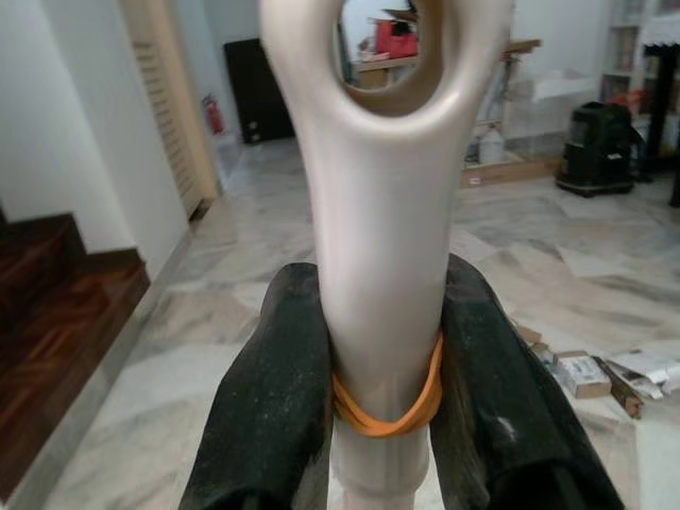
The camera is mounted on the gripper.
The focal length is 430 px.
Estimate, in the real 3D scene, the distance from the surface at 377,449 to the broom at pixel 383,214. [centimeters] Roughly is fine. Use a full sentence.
A string stretched from the surface at 377,449 to the broom at pixel 383,214 would measure 5 centimetres.

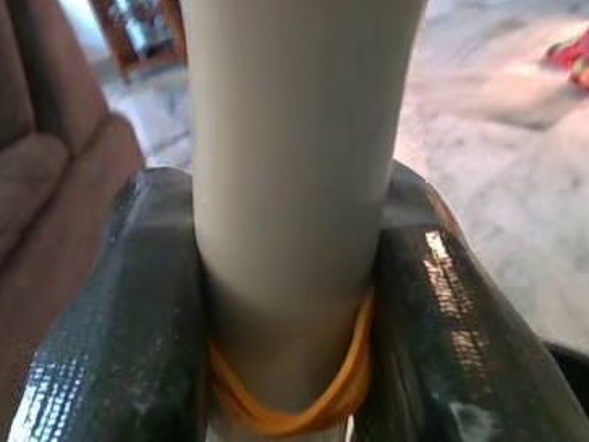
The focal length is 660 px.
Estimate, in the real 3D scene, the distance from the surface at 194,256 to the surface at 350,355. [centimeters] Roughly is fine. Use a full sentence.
A string stretched from the surface at 194,256 to the surface at 350,355 would measure 2 centimetres.

